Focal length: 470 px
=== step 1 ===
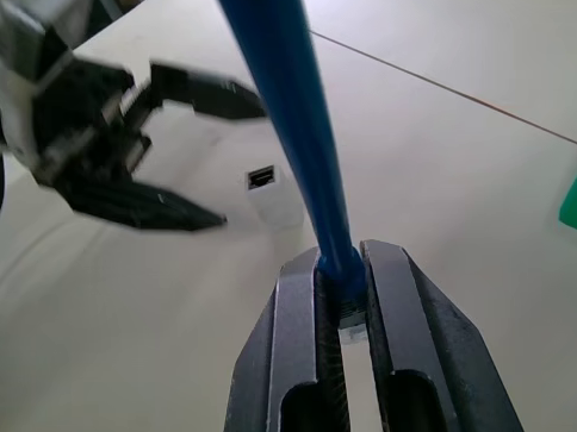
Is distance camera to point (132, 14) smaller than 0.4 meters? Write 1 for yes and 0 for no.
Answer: 0
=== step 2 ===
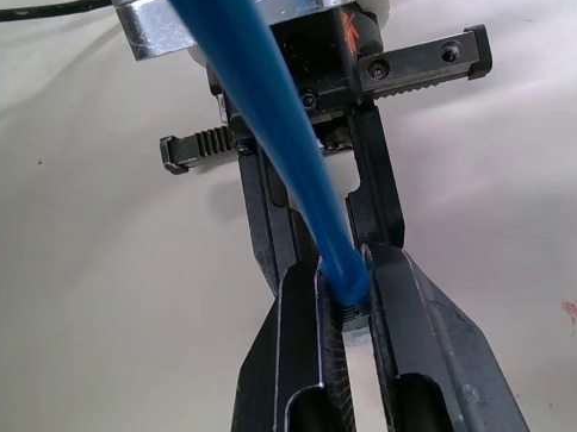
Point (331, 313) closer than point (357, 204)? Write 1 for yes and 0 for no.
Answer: 1
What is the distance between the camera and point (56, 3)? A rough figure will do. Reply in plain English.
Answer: 0.25 meters from the camera.
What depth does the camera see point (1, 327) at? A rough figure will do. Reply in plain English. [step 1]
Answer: Maybe 0.28 meters.
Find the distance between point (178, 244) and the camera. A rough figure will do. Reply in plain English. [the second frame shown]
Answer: 0.18 meters from the camera.
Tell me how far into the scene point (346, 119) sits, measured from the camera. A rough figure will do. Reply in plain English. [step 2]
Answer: Estimated at 0.15 meters.
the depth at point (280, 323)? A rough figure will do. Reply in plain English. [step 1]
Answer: About 0.07 meters.
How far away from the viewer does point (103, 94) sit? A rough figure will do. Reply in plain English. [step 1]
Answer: About 0.24 meters.
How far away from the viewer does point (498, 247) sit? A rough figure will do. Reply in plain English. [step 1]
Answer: 0.22 meters.
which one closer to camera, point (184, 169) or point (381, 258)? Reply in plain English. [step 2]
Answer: point (381, 258)
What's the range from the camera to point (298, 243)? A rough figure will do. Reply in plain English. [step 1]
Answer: Depth: 0.25 meters.
